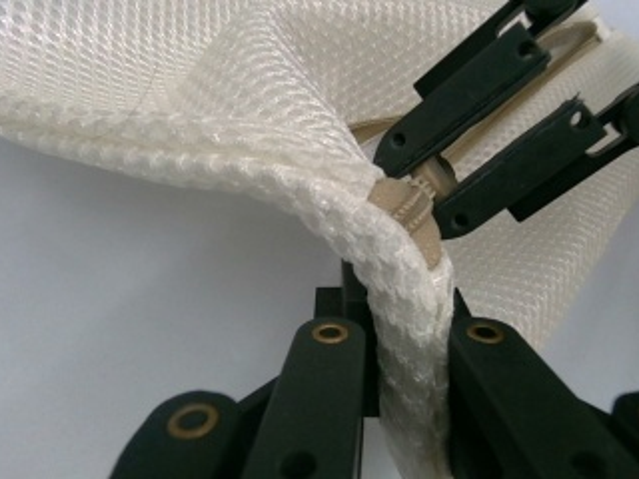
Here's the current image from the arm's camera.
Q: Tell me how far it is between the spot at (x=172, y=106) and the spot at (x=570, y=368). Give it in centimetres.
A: Around 14.7cm
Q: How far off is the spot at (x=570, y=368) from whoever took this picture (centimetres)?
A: Around 13.5cm
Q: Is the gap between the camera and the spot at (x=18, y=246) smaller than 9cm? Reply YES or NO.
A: NO
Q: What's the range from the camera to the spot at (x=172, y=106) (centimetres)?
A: Around 12.8cm
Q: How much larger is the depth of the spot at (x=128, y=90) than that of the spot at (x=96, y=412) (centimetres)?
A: Around 2.4cm
